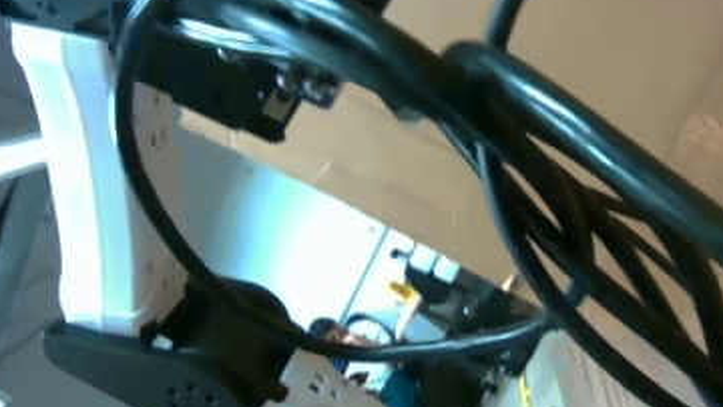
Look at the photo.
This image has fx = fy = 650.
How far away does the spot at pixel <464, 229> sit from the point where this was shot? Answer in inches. 41.5 inches.
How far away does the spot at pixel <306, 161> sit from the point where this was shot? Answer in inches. 42.9 inches.
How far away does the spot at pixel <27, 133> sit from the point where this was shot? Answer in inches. 166.6 inches.
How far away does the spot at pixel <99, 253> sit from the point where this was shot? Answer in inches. 15.2 inches.
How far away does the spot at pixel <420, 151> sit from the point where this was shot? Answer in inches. 41.1 inches.
